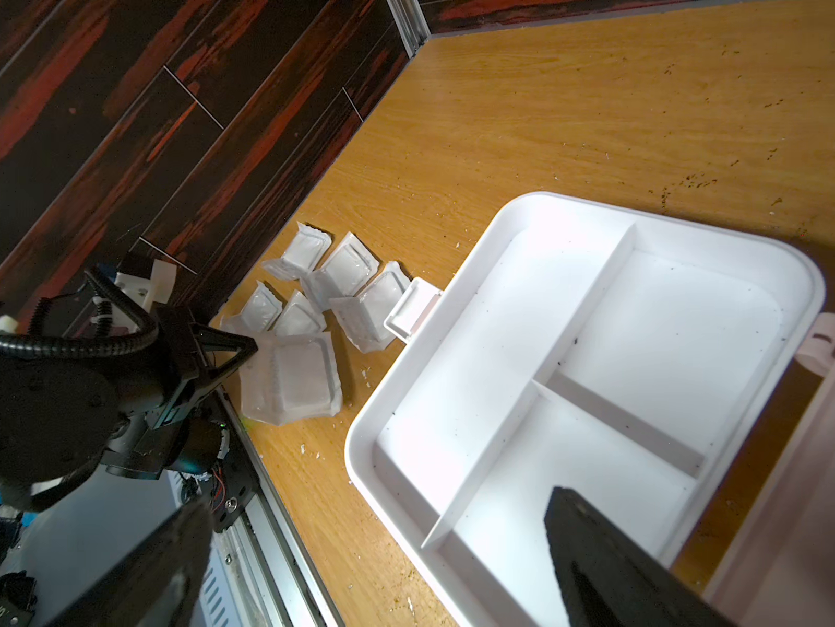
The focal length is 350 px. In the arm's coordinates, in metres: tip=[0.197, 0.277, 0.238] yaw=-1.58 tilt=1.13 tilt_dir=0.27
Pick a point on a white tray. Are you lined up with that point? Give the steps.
White tray: pixel (588, 369)
Going straight down, the gripper lands at: (496, 538)
Offset right in the image ≈ 0.066 m
Offset up in the image ≈ 0.075 m
Image right, in the arm's axes = (cos(yaw), sin(yaw)) = (cos(-1.58), sin(-1.58)) = (-0.009, -1.000)
Image up, in the arm's axes = (-sin(yaw), cos(yaw)) = (1.000, -0.009)
Move = offset right × image right + offset up × image up = 0.066 × (-0.009, -1.000) + 0.075 × (1.000, -0.009) = (0.074, -0.067) m
Goal = tip + move = (0.197, 0.277) + (0.074, -0.067) = (0.271, 0.210) m
Distance to move = √(0.074² + (-0.067)²) = 0.100 m
Lined up (within 0.02 m)? 0.100 ≥ 0.02, so no
